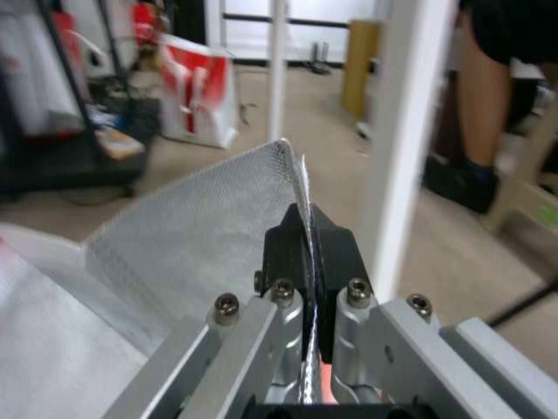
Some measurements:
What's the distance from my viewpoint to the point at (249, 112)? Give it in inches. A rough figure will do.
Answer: 66 in
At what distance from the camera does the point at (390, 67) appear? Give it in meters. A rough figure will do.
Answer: 0.23 m
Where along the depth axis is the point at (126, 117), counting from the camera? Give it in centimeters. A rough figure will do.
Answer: 120 cm
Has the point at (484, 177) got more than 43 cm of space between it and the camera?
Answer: yes
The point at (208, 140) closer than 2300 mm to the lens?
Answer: yes
